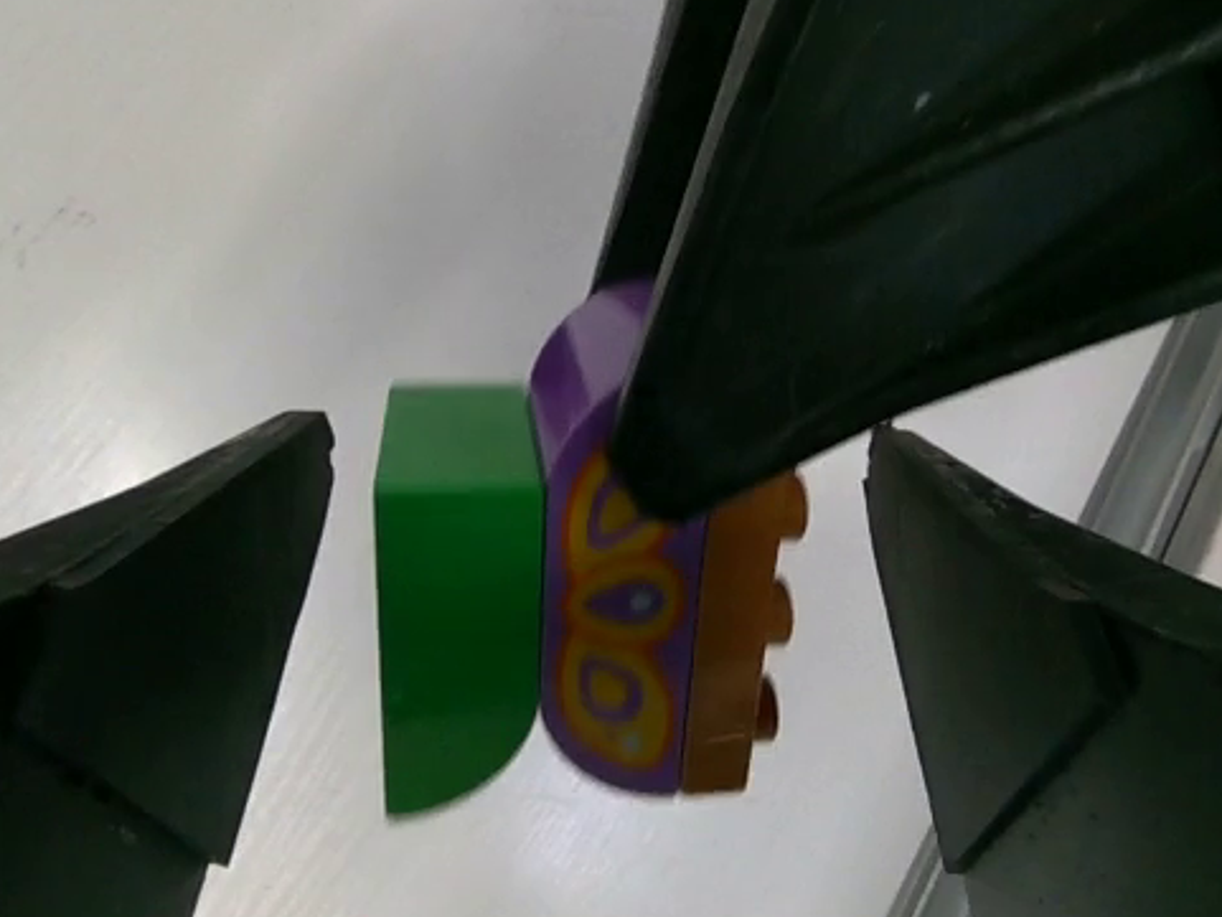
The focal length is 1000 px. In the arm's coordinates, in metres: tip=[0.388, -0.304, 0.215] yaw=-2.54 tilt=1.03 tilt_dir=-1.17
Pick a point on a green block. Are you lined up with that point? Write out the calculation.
Green block: pixel (456, 590)
Where the gripper would land if lowered straight down: (592, 445)
Error right in the picture ~ -0.024 m
Error up in the picture ~ -0.017 m
Picture right, in the arm's axes = (cos(yaw), sin(yaw)) = (cos(-2.54), sin(-2.54)) = (-0.824, -0.566)
Picture up, in the arm's axes = (-sin(yaw), cos(yaw)) = (0.566, -0.824)
Move = error right * picture right + error up * picture up = -0.024 * (-0.824, -0.566) + (-0.017) * (0.566, -0.824) = (0.010, 0.028) m
New position = tip + move = (0.388, -0.304) + (0.010, 0.028) = (0.398, -0.276) m
Length of the move = sqrt(0.010**2 + 0.028**2) = 0.030 m
Lined up (within 0.02 m)? 0.030 >= 0.02, so no
